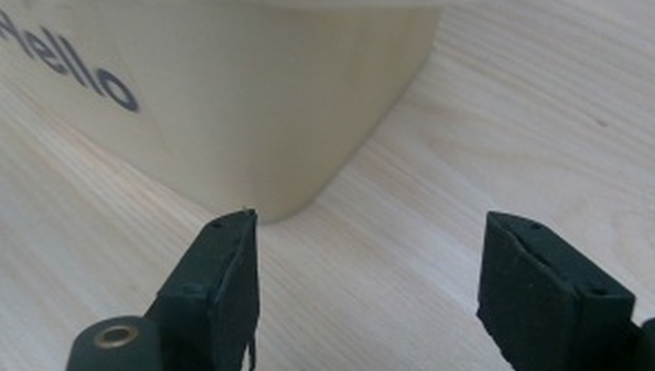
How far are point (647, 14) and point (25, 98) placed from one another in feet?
0.994

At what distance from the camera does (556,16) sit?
25.0 centimetres

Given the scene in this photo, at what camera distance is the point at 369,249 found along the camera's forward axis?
0.169 m

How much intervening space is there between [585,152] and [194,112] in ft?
0.511

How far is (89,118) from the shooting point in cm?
17.7

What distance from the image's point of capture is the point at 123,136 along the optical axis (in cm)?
17.0

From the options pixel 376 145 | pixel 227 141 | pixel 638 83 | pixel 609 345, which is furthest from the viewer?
pixel 638 83

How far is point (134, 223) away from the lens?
6.90 inches

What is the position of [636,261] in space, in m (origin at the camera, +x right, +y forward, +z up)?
(0.109, 0.168, -0.027)

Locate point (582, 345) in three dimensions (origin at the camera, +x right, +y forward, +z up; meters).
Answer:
(0.037, 0.069, -0.023)

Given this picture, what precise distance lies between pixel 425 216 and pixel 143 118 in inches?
4.01

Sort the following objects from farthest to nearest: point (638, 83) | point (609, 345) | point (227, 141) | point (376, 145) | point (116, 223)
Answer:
1. point (638, 83)
2. point (376, 145)
3. point (116, 223)
4. point (227, 141)
5. point (609, 345)

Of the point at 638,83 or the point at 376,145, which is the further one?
the point at 638,83

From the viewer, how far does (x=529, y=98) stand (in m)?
0.214

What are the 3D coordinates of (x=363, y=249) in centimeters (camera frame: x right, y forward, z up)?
(1.2, 16.9, -2.3)

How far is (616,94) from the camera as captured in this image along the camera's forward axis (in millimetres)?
217

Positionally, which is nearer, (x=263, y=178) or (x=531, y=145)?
(x=263, y=178)

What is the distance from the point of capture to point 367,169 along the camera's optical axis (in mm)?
190

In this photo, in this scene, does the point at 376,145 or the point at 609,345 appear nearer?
the point at 609,345

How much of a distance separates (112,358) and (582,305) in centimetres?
6.5

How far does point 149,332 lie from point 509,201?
0.150 meters

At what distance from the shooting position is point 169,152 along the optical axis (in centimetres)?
15.6

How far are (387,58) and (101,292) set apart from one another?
0.419 ft
